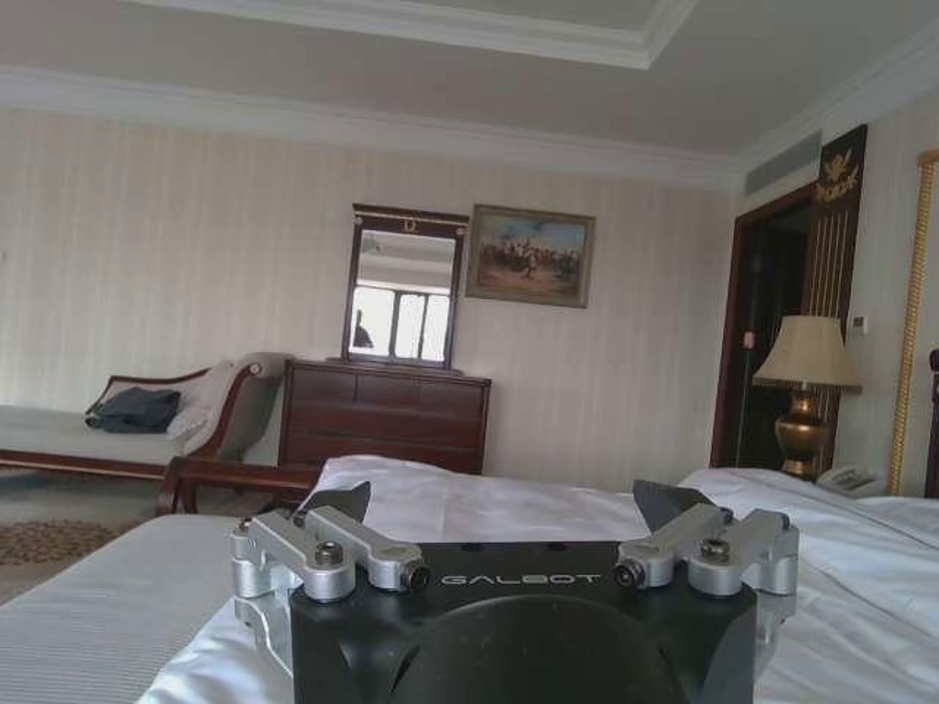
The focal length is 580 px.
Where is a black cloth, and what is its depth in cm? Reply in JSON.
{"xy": [138, 409], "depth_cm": 306.0}
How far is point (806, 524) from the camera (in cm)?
132.3
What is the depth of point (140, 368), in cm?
361.2
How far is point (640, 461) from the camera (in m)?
3.80
